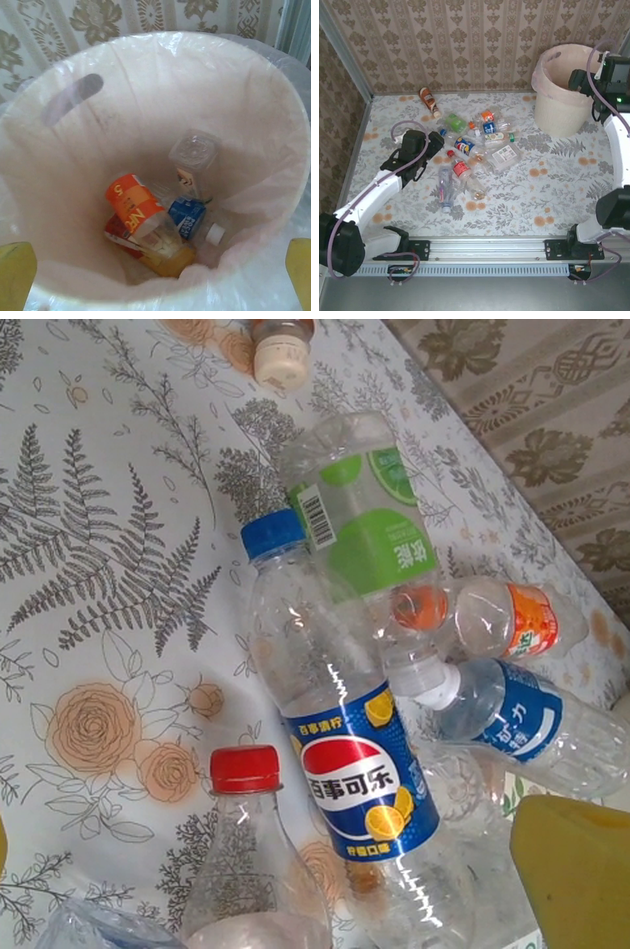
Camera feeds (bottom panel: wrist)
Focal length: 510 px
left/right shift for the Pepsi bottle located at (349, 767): 44 millimeters right
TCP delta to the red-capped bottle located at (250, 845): 1 millimeter left, 101 millimeters down, 85 millimeters forward
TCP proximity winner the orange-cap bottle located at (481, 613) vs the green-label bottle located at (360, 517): The green-label bottle
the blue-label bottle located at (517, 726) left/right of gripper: Right
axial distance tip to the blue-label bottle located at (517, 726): 187 millimeters
